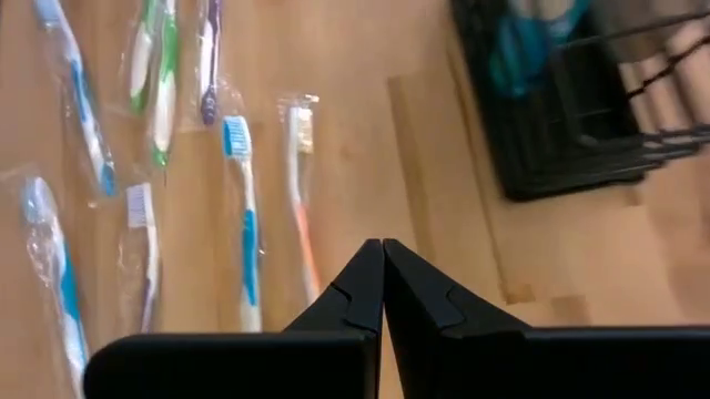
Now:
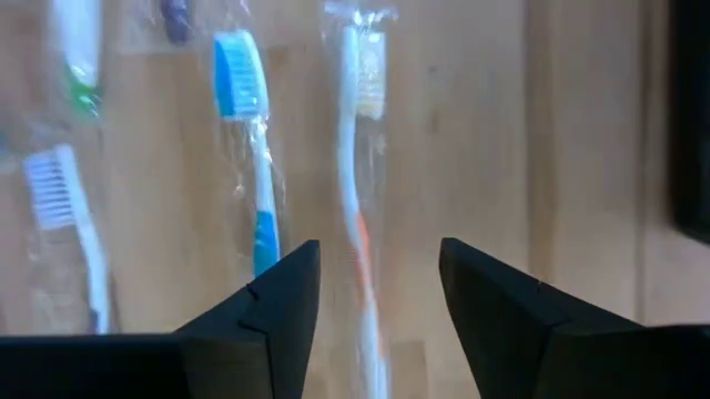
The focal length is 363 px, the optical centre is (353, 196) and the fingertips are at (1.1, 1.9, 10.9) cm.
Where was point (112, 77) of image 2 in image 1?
[175, 144]
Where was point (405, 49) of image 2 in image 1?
[325, 116]
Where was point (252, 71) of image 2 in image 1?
[243, 134]
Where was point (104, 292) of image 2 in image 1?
[156, 266]
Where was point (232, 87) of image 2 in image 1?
[231, 140]
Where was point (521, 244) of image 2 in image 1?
[407, 219]
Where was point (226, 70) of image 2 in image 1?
[228, 133]
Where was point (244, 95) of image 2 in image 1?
[238, 145]
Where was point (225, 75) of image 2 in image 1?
[228, 136]
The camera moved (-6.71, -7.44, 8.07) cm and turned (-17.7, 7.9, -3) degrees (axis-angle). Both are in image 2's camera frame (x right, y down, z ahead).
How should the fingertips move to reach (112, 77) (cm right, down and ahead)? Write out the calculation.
Match in image 1: (175, 144)
Lens distortion: small
Without the rotation = (175, 144) rotated by (17.7, -7.9, 3) degrees = (90, -4)
Disparity in y = -4 − 77 = -81 px
Pixels from centre = -4 − 196 = -200 px
Depth = (focal length × move down − pixels from centre × move ahead) / disparity = (363 × (-7.44) − (-200) × 8.07) / (-81) = (-2700.72 − (-1614)) / (-81) = -1086.72 / (-81) = 13.4 cm
Right of the camera ≈ -9.0 cm
Down from the camera ≈ -4.5 cm
From the fingertips = (right, down, depth) − fingertips = (-9.0, -4.5, 13.4) − (1.1, 1.9, 10.9) = (-10.1, -6.4, 2.5) cm
Is that point where the fingertips would close? no
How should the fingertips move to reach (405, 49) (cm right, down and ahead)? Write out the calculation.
Match in image 1: (325, 116)
Lens distortion: small
Without the rotation = (325, 116) rotated by (17.7, -7.9, 3) degrees = (274, -21)
Disparity in x = 274 − 405 = -131 px
Pixels from centre = 274 − 353 = -79 px
Depth = (focal length × move right − pixels from centre × move ahead) / disparity = (363 × (-6.71) − (-79) × 8.07) / (-131) = (-2435.73 − (-637.53)) / (-131) = -1798.2 / (-131) = 13.7 cm
Right of the camera = (x − centre x) × depth / focal length = (405 − 353) × 13.7 / 363 = 2.0 cm
Down from the camera = (y − centre y) × depth / focal length = (49 − 196) × 13.7 / 363 = -5.5 cm
From the fingertips = (right, down, depth) − fingertips = (2.0, -5.5, 13.7) − (1.1, 1.9, 10.9) = (0.9, -7.4, 2.8) cm
Is that point where the fingertips would close? no
